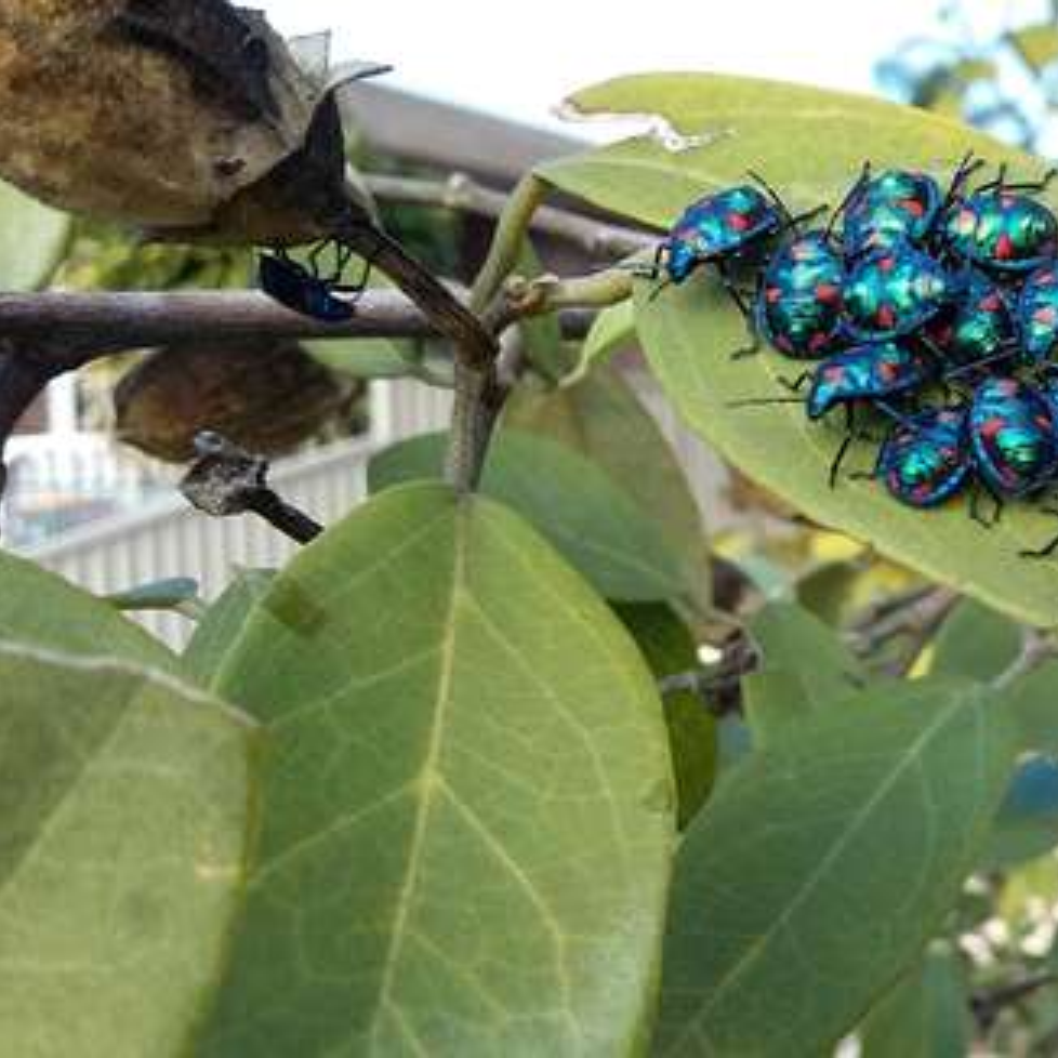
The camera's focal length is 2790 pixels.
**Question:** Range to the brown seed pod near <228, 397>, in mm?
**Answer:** 303 mm

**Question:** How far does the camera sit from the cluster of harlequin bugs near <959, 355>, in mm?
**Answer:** 223 mm

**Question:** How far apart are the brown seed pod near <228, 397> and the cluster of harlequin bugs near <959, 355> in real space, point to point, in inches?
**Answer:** 4.4 in

